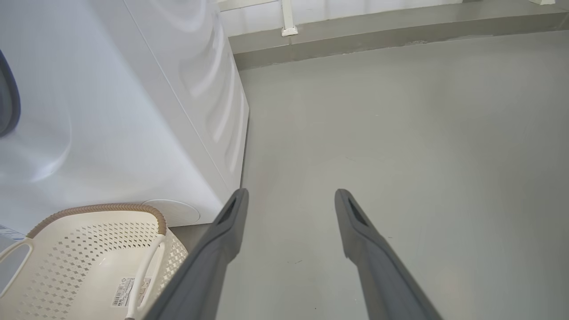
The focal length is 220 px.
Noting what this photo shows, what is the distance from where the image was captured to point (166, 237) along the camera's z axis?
348 mm

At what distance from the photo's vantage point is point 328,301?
38.2 cm

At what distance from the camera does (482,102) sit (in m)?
0.642

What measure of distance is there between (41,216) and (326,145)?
67.4 cm

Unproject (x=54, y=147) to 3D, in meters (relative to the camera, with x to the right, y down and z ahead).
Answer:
(-0.341, -0.046, 0.311)

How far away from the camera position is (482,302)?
344 millimetres

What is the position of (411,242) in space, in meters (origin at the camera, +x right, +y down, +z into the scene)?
(0.251, 0.125, 0.424)

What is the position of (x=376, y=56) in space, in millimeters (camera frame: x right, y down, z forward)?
(390, -511, 905)

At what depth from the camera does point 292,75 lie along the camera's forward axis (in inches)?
35.85

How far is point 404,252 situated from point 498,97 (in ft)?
2.073

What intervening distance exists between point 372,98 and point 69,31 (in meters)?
0.745

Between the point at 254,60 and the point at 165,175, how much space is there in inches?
32.96

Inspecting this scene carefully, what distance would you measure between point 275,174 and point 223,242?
506 mm

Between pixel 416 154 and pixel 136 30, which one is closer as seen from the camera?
pixel 136 30

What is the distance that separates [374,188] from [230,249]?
48.9 centimetres

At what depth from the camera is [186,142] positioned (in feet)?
1.026

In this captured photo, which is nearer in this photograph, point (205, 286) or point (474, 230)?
point (205, 286)

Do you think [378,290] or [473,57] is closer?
[378,290]

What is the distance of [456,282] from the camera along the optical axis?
368mm

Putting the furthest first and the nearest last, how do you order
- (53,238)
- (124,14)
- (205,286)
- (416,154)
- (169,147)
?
(416,154), (53,238), (169,147), (124,14), (205,286)

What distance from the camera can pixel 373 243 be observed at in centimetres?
7.6

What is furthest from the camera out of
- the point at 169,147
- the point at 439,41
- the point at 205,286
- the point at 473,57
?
the point at 439,41

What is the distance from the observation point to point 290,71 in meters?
0.935
